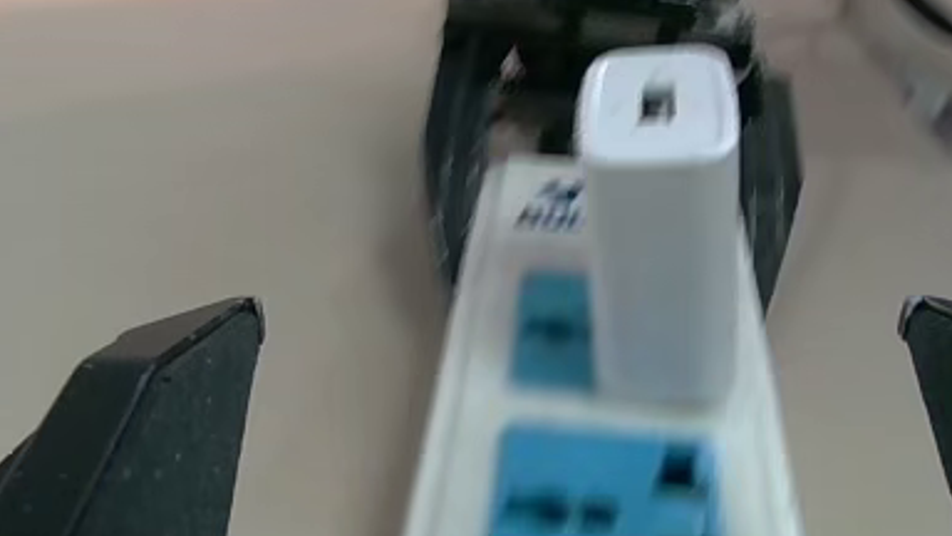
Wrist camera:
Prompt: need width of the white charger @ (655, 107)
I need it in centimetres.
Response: 2.3 cm

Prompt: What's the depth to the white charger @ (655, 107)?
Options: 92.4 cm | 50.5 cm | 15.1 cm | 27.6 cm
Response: 15.1 cm

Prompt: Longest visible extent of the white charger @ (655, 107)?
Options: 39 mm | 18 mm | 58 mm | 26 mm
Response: 58 mm

